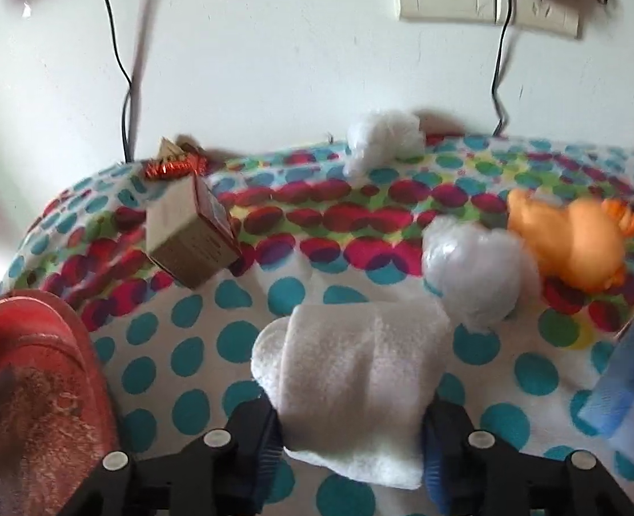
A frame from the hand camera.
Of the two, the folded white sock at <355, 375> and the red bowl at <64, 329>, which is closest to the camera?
the folded white sock
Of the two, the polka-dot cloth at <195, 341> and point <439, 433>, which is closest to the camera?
point <439, 433>
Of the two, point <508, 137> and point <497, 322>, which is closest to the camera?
point <497, 322>
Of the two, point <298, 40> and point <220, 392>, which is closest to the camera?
point <220, 392>
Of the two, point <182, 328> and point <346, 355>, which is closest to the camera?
point <346, 355>
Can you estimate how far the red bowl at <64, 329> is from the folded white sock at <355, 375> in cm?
17.2 centimetres
